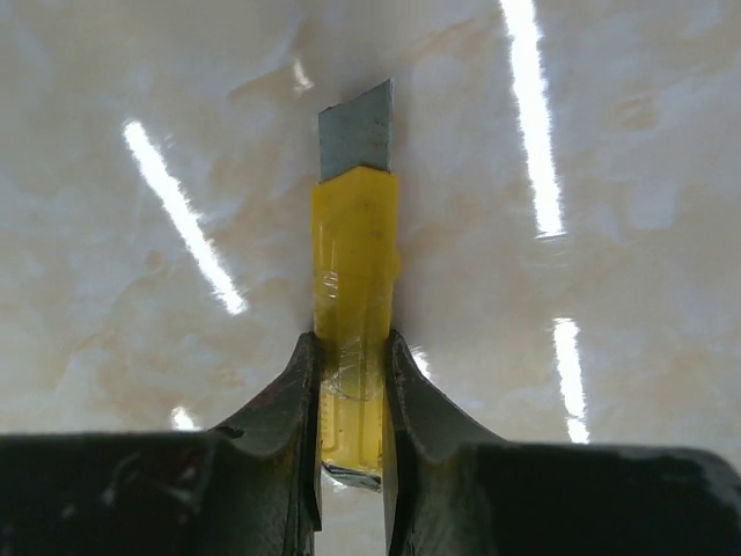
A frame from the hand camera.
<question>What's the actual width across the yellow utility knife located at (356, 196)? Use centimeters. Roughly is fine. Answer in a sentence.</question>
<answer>The yellow utility knife located at (356, 196) is approximately 2 centimeters in width.</answer>
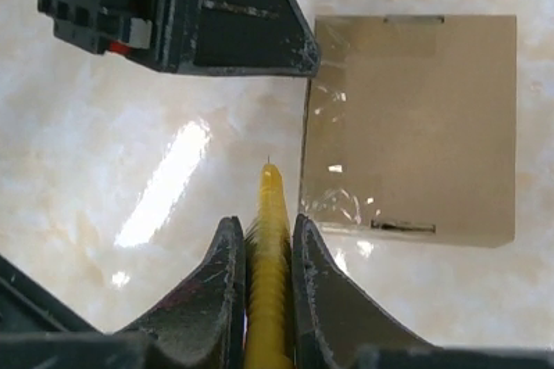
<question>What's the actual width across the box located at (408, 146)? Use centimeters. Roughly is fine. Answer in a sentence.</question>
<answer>The box located at (408, 146) is approximately 10 centimeters in width.</answer>
